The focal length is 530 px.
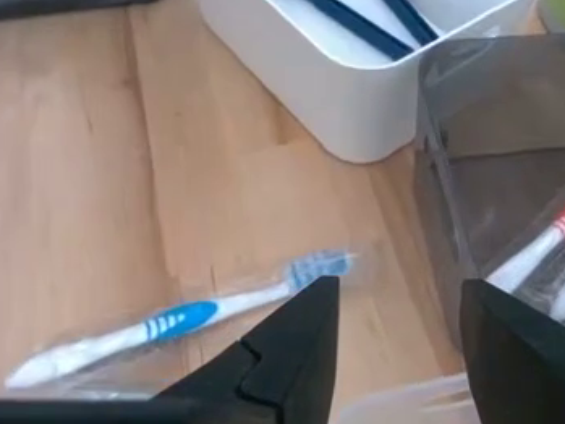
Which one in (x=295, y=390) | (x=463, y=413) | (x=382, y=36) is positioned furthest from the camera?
(x=382, y=36)

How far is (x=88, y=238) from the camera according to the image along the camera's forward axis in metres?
0.28

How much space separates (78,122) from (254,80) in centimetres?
10.6

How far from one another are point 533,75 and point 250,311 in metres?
0.18

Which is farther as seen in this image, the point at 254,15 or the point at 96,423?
the point at 254,15

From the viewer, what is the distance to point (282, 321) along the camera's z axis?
0.08m

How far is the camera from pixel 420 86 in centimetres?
22.9

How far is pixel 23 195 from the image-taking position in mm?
303

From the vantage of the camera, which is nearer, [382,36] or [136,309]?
[136,309]

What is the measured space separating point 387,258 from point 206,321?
0.09m

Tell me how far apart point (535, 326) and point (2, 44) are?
1.275 ft

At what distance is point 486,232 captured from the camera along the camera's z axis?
10.40 inches

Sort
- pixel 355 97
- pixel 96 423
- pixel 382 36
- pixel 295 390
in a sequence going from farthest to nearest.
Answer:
1. pixel 382 36
2. pixel 355 97
3. pixel 295 390
4. pixel 96 423

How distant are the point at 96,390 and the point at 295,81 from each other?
17.6 cm

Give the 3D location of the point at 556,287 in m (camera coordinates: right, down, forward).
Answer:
(0.130, 0.036, 0.233)

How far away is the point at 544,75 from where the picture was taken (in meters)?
0.24

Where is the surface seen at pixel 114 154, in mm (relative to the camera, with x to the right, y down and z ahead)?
(-93, -33, 313)

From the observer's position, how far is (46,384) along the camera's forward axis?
0.24 metres

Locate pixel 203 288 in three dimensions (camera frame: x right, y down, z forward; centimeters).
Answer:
(-3.7, 3.7, 26.3)

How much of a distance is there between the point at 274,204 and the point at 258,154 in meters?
0.04

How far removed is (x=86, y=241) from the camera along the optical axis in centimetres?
28.3

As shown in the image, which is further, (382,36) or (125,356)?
(382,36)

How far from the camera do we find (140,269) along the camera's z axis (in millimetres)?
272
